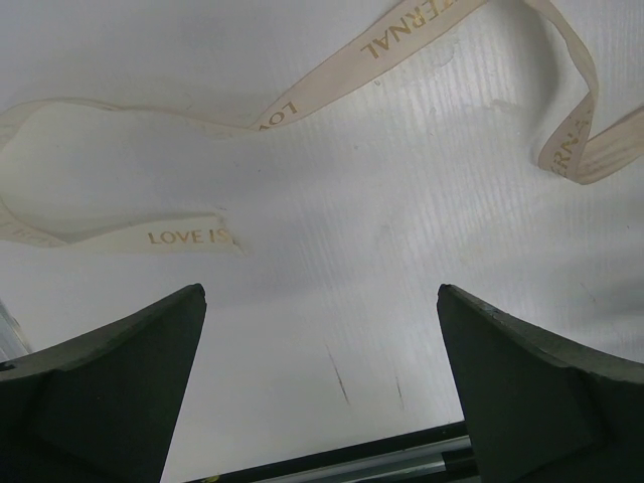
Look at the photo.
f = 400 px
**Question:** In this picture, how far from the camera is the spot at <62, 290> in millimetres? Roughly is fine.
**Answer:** Approximately 264 mm

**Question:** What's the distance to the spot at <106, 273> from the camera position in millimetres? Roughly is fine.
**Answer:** Approximately 259 mm

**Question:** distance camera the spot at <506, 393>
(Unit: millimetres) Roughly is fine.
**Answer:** Approximately 94 mm

